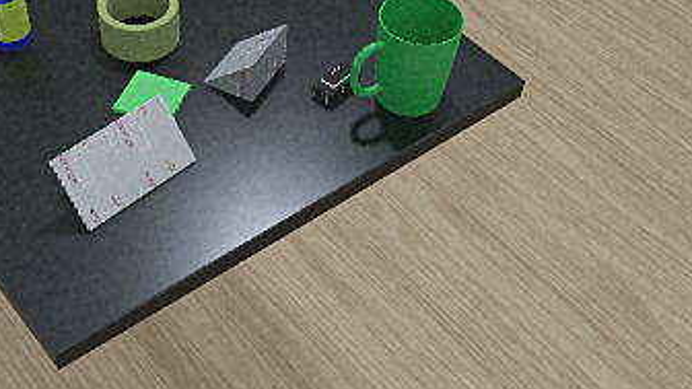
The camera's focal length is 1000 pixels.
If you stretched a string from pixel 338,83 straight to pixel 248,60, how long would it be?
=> 108 millimeters
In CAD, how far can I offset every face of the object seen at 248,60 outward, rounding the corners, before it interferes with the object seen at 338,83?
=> 55 millimeters
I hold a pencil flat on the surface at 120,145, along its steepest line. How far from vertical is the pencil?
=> 41 degrees
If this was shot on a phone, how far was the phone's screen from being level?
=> 41 degrees
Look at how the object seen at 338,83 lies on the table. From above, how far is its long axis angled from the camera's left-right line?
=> 51 degrees
